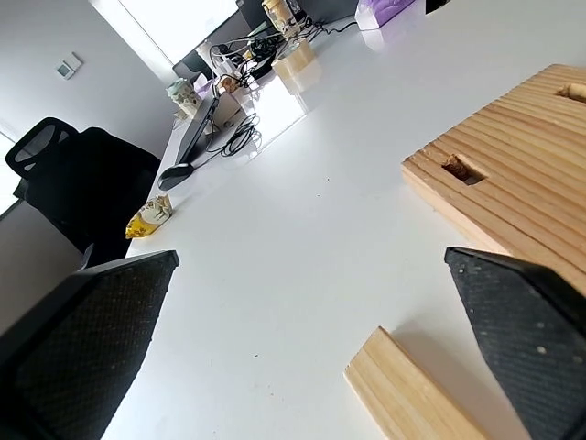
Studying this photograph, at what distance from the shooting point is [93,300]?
0.061m

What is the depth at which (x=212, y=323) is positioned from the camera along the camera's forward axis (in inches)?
11.41

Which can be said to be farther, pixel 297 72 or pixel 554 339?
pixel 297 72

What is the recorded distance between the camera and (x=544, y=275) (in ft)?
0.202

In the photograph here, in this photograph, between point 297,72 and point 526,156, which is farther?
point 297,72

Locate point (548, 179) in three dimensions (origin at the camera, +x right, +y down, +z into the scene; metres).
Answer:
(0.137, -0.033, 0.154)

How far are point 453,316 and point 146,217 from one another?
1.922ft

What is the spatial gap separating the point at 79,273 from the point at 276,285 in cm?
21.0

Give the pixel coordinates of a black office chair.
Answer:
(64,174)

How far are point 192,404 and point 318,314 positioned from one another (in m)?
0.132

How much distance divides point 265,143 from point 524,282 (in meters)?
0.549

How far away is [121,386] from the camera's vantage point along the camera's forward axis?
0.225ft

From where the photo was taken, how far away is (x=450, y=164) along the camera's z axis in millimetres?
205

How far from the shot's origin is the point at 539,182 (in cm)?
15.6

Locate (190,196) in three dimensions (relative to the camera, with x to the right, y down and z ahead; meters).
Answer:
(-0.245, -0.092, 0.611)

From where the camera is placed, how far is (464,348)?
0.498 ft

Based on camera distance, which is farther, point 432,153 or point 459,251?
point 432,153

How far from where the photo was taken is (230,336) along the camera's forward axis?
26.2cm
